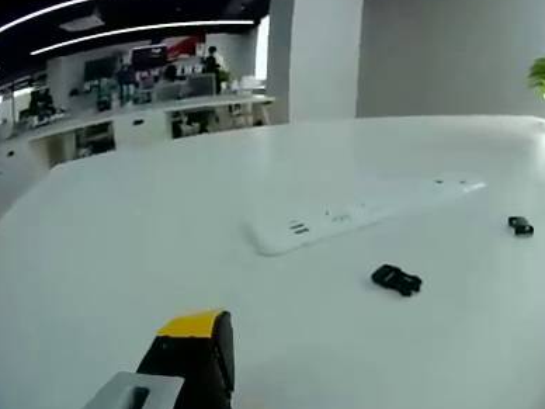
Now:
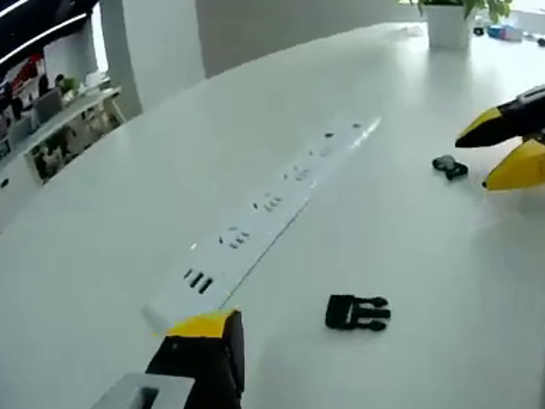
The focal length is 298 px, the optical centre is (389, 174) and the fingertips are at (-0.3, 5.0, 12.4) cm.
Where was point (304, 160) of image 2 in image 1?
[410, 191]
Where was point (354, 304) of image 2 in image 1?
[396, 273]
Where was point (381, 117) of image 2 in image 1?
[486, 182]
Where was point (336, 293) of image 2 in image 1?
[389, 264]
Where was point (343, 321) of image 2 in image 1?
[383, 279]
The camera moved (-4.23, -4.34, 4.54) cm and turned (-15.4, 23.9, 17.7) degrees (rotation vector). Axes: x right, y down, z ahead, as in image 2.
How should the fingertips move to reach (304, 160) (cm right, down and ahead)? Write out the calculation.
Match in image 1: (410, 191)
Lens distortion: small
Without the rotation = (410, 191) rotated by (15.4, -23.9, -17.7) degrees = (273, 121)
Shift in y = 121 - 160 = -39 px
Pixels from centre = 121 - 174 = -53 px
Depth = (focal length * move down - pixels from centre * move ahead) / shift = (298 * (-4.34) - (-53) * 4.54) / (-39) = (-1293.32 - (-240.62)) / (-39) = -1052.7 / (-39) = 27.0 cm
Right of the camera ≈ -8.0 cm
Down from the camera ≈ -1.3 cm
Offset = (right, down, depth) - fingertips = (-8.0, -1.3, 27.0) - (-0.3, 5.0, 12.4) = (-7.7, -6.3, 14.6) cm
Between the fingers? no
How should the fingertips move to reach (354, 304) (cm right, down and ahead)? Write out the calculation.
Match in image 1: (396, 273)
Lens distortion: small
Without the rotation = (396, 273) rotated by (15.4, -23.9, -17.7) degrees = (289, 206)
Shift in y = 206 - 304 = -98 px
Pixels from centre = 206 - 174 = 32 px
Depth = (focal length * move down - pixels from centre * move ahead) / shift = (298 * (-4.34) - 32 * 4.54) / (-98) = (-1293.32 - 145.28) / (-98) = -1438.6 / (-98) = 14.7 cm
Right of the camera ≈ -1.9 cm
Down from the camera ≈ 6.9 cm
Offset = (right, down, depth) - fingertips = (-1.9, 6.9, 14.7) - (-0.3, 5.0, 12.4) = (-1.6, 1.9, 2.3) cm
Between the fingers? no
